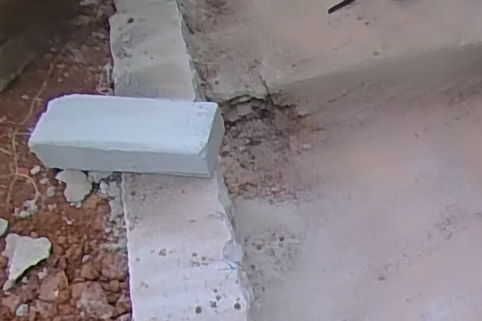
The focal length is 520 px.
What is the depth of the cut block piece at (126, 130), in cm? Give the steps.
Opposite edges: (31, 131), (221, 142)
Physical span ≈ 20.9 cm
Span in the image = √((221 - 31)² + (142 - 131)²) = 190 px
Distance = focal length · physical span / span in the image = 520 · 20.9 / 190 = 57.2 cm
